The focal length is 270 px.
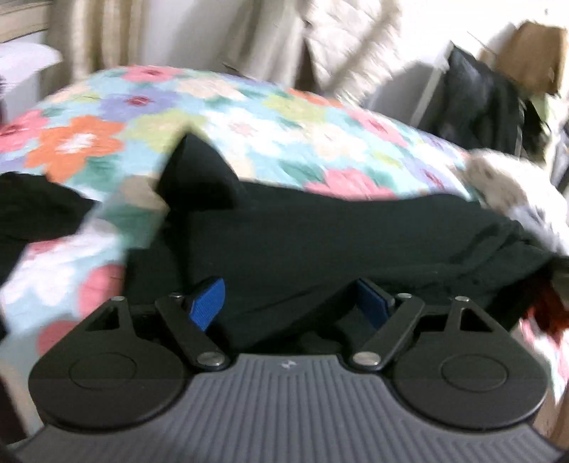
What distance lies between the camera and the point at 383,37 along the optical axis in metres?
0.669

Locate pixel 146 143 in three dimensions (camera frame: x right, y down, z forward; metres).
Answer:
(-0.178, -0.105, 0.296)

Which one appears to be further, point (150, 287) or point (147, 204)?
point (147, 204)

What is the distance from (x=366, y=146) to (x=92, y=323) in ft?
1.595

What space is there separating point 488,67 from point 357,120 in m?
0.971

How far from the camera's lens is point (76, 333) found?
59 mm

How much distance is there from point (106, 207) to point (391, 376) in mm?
255

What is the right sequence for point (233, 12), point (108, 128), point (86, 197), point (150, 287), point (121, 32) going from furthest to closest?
1. point (233, 12)
2. point (121, 32)
3. point (108, 128)
4. point (86, 197)
5. point (150, 287)

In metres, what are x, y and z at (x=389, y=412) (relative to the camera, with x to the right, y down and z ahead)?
(0.021, 0.039, 0.042)

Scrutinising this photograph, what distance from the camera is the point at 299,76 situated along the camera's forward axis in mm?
841

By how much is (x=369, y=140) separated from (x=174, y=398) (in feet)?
1.742

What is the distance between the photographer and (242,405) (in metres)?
0.046

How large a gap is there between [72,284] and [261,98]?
494 mm

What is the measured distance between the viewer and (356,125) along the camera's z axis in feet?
1.787

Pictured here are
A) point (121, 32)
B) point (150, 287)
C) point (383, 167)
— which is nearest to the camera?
point (150, 287)

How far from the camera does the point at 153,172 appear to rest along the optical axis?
0.260 metres

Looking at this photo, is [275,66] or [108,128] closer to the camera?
[108,128]

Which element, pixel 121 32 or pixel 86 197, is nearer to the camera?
pixel 86 197

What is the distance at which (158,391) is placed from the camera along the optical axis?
47 millimetres

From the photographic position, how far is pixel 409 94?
3.723 ft

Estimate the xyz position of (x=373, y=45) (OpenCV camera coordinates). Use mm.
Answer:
(287, -590, 695)

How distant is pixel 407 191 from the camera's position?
1.248 ft

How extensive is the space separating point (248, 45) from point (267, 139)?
69.8cm
